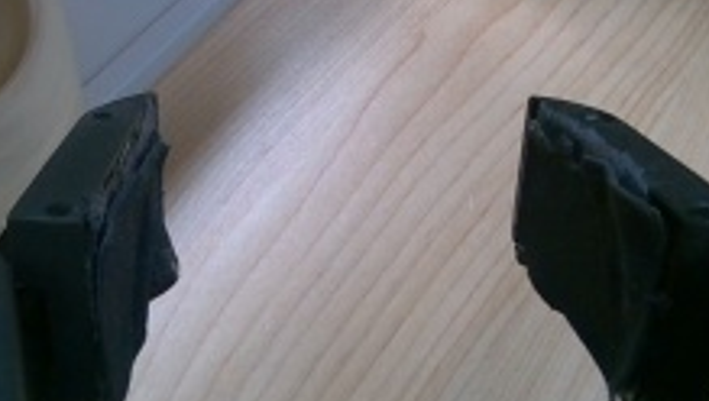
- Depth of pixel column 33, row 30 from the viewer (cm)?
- 14.6 centimeters.
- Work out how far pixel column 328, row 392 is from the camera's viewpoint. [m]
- 0.197 meters.
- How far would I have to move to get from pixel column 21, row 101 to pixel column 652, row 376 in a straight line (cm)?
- 12.5 centimeters.
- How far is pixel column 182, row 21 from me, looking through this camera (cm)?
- 22.0 centimeters.
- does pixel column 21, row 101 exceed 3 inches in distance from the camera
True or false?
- True.
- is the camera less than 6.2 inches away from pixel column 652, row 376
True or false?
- True.
